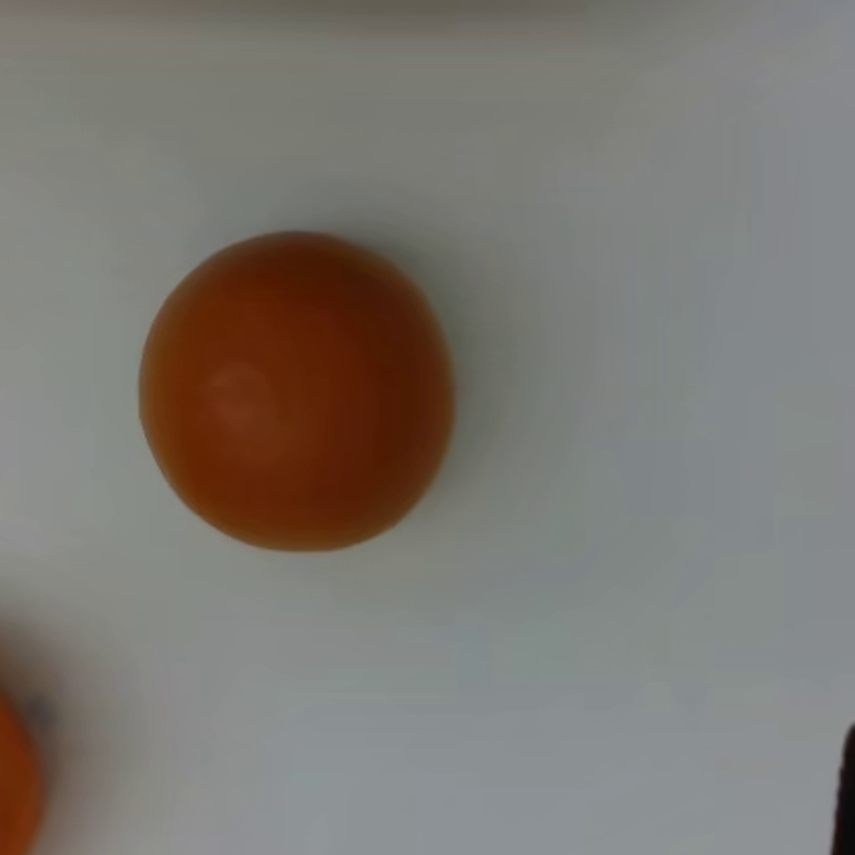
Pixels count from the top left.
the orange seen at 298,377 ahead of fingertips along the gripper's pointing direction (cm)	12.2
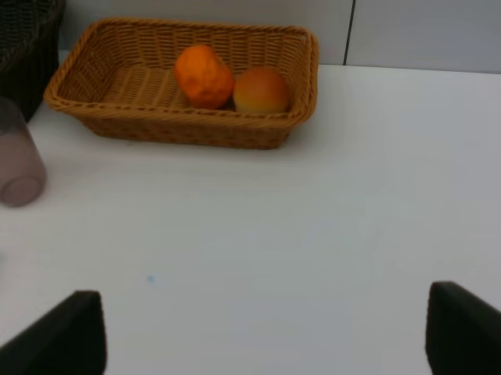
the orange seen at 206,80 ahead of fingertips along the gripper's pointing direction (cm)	43.6
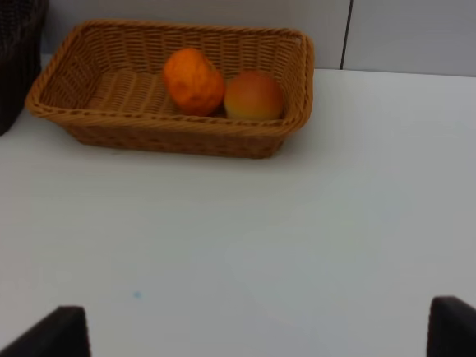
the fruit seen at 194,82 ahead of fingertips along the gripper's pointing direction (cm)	40.9
